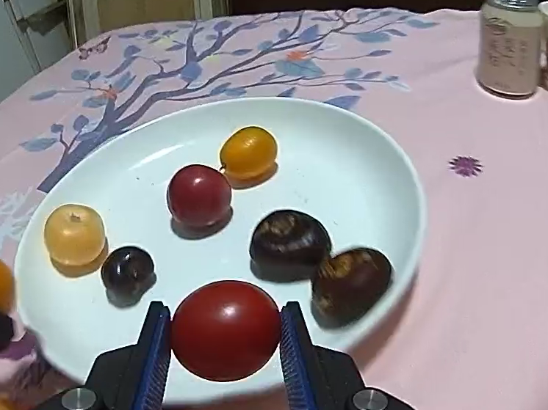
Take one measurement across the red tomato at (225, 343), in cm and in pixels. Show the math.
Physical size ≈ 2.9 cm
Opposite edges: (225, 281), (225, 381)
Size in pixels = 381 - 281 = 100 px
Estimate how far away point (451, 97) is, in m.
0.375
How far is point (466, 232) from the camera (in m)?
0.254
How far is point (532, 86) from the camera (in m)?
0.348
